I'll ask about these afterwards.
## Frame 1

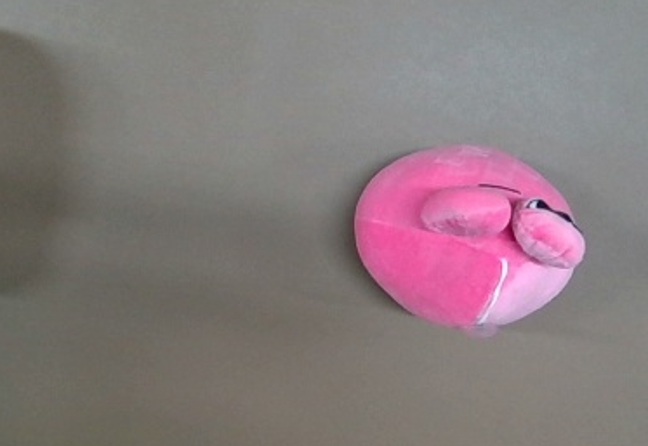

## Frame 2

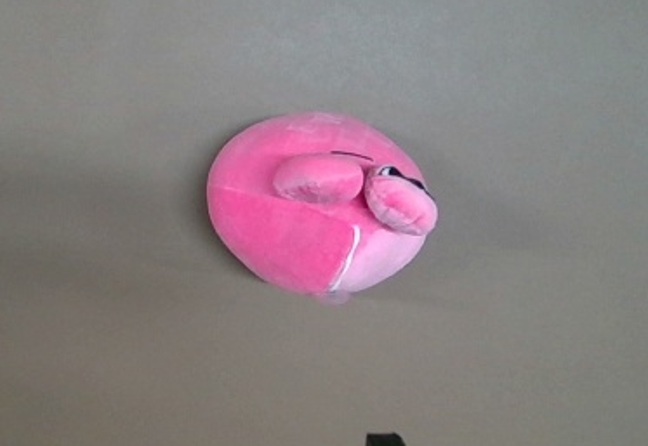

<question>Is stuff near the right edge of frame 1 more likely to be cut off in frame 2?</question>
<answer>no</answer>
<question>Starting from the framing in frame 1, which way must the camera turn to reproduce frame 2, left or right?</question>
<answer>right</answer>
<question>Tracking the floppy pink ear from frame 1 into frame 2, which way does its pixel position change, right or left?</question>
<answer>left</answer>
